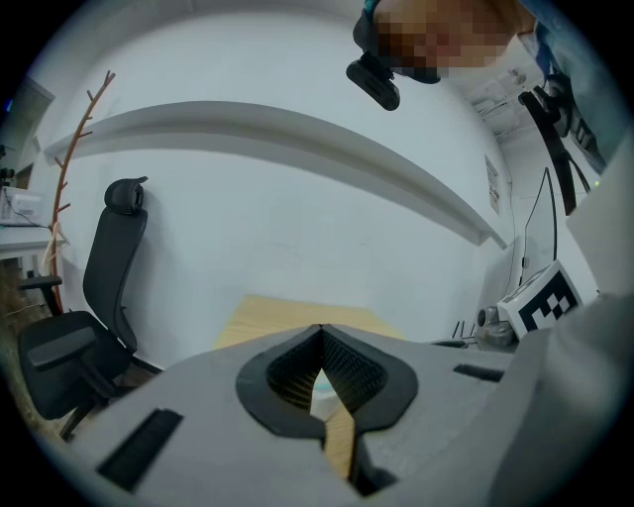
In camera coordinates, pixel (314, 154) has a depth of 630 mm.
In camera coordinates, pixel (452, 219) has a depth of 885 mm.
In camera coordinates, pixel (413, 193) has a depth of 777 mm.
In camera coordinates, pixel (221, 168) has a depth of 542 mm.
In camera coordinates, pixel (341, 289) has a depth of 713 mm.
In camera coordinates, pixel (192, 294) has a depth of 558 mm.
